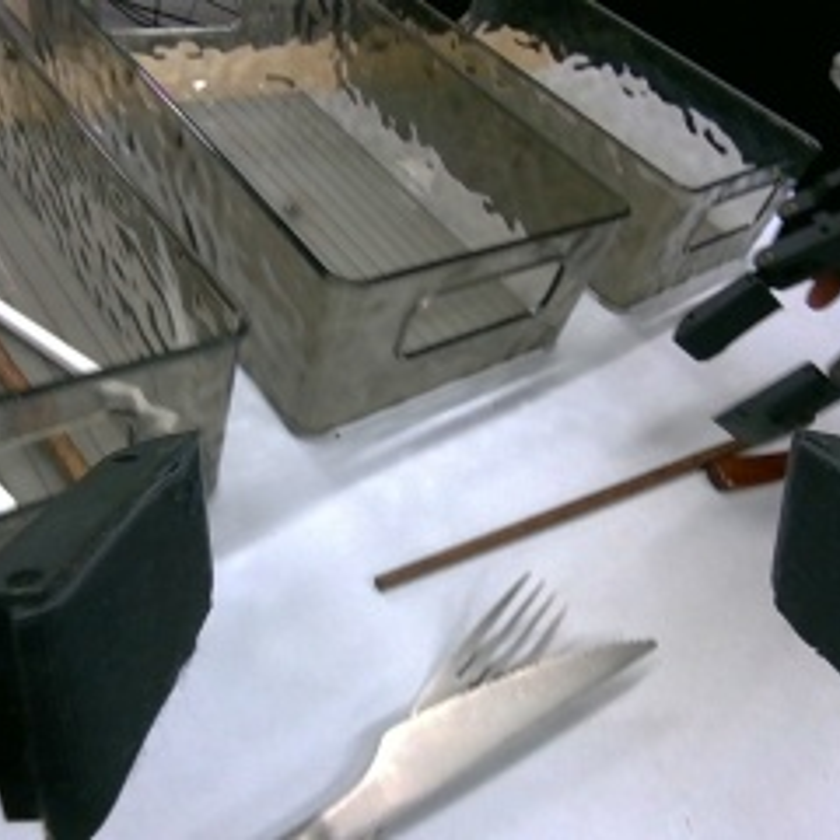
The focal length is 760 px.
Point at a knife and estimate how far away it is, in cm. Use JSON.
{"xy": [446, 743], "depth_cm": 21.5}
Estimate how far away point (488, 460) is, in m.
0.305
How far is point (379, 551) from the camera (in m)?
0.262
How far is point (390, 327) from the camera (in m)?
0.260
